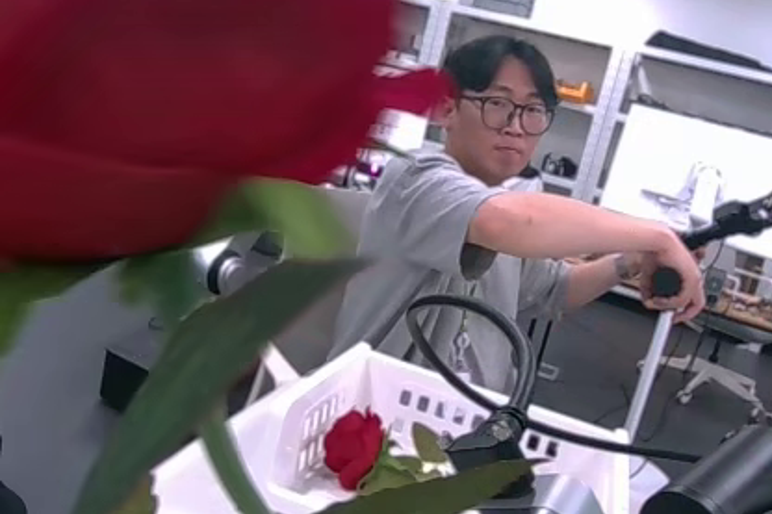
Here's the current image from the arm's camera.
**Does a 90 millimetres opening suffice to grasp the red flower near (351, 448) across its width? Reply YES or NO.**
YES

